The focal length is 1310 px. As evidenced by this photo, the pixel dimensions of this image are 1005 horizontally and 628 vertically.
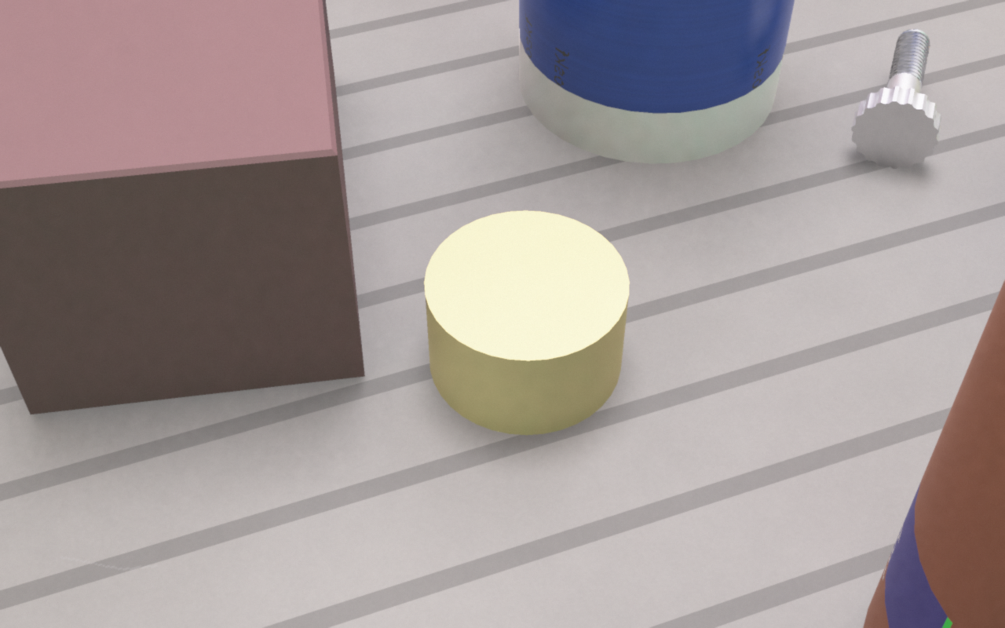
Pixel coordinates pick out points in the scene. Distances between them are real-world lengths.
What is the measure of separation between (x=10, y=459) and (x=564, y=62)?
0.143m

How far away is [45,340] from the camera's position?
0.788 feet

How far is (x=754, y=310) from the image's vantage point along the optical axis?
274 mm

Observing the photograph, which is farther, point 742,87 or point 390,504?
point 742,87

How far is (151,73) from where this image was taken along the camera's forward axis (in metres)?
0.231

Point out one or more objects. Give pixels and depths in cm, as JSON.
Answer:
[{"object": "bolt", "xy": [900, 110], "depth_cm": 29.1}]

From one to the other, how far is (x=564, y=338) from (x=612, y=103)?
0.250ft

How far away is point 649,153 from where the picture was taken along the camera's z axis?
30.2 centimetres

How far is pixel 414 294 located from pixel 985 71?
0.158 metres

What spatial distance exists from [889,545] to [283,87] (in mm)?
135

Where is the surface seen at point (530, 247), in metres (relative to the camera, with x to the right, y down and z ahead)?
(0.005, -0.013, 0.255)

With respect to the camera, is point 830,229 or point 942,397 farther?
point 830,229

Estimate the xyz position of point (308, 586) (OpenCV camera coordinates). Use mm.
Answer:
(-34, 48, 231)

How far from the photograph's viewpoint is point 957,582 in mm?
174

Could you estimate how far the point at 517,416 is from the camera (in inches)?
9.78

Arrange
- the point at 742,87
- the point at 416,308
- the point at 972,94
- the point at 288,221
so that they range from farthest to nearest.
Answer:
1. the point at 972,94
2. the point at 742,87
3. the point at 416,308
4. the point at 288,221

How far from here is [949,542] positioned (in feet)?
0.572

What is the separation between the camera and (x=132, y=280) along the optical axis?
0.232 metres
